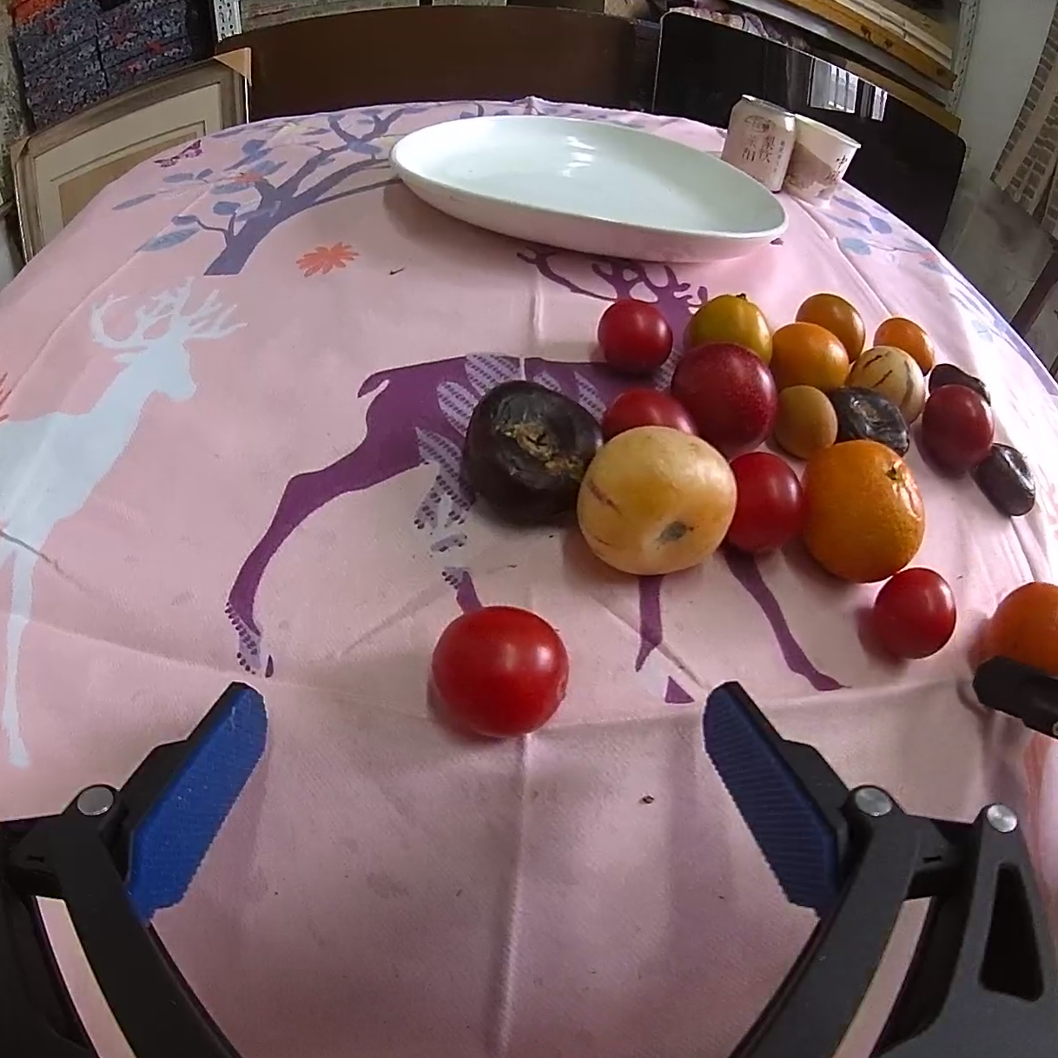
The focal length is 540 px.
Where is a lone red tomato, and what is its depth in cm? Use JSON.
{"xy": [500, 670], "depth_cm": 10.8}
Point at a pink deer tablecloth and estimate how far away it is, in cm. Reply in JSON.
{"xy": [144, 507], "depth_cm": 15.5}
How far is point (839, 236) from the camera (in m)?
0.323
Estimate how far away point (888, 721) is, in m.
0.121
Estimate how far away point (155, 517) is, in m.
0.153
